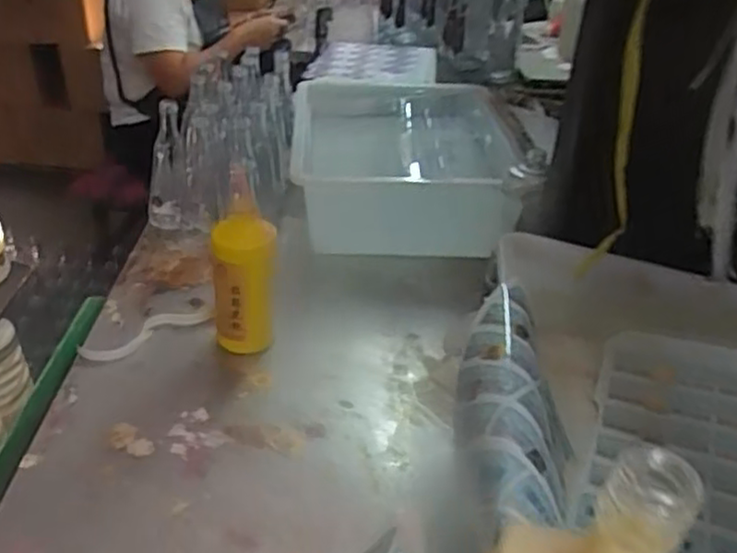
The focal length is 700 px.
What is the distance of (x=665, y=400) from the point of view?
775 millimetres

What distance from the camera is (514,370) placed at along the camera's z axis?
639 millimetres

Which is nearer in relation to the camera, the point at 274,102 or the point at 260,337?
the point at 260,337

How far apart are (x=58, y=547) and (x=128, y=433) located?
153mm

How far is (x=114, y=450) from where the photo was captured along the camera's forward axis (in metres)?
0.730

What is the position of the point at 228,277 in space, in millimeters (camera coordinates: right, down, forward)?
(-172, 1, 834)

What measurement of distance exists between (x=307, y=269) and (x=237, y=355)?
0.331 metres

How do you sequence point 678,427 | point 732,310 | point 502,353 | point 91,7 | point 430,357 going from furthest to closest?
1. point 91,7
2. point 430,357
3. point 732,310
4. point 678,427
5. point 502,353

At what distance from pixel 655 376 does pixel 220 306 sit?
49.9 centimetres

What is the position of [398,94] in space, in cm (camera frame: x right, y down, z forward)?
(5.0, -34.9, 137.6)

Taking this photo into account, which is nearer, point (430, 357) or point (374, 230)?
point (430, 357)

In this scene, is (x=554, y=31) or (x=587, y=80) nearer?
(x=587, y=80)

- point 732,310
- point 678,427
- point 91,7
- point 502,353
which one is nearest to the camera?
point 502,353

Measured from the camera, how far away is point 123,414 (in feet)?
2.538

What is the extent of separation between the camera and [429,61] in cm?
151.5

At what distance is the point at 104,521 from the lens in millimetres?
652

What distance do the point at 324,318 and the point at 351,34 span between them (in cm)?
78.7

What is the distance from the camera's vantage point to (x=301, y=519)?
2.246 ft

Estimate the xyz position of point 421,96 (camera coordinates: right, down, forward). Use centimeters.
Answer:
(9.4, -34.8, 139.2)

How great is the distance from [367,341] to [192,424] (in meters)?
0.285

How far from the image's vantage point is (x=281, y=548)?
65.3 cm

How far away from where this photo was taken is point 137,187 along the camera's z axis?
166.8 centimetres

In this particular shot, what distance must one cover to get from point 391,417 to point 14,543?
1.406ft
